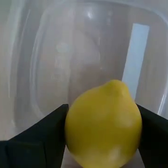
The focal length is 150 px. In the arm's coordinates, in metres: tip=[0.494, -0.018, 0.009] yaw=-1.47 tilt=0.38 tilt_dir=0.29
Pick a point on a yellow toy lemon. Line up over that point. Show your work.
Yellow toy lemon: at (103, 123)
Going straight down, the gripper lands at: (101, 110)
Gap right in the picture ≈ 0.001 m
Gap up in the picture ≈ -0.001 m
Picture right, in the arm's axes = (cos(yaw), sin(yaw)) = (cos(-1.47), sin(-1.47)) = (0.101, -0.995)
Picture up, in the arm's axes = (-sin(yaw), cos(yaw)) = (0.995, 0.101)
Move = gap right × picture right + gap up × picture up = 0.001 × (0.101, -0.995) + (-0.001) × (0.995, 0.101) = (-0.001, -0.001) m
New position = tip + move = (0.494, -0.018) + (-0.001, -0.001) = (0.493, -0.019) m
Length of the move = √((-0.001)² + (-0.001)²) = 0.001 m
Already lined up (within 0.02 m)? 0.001 < 0.02, so yes
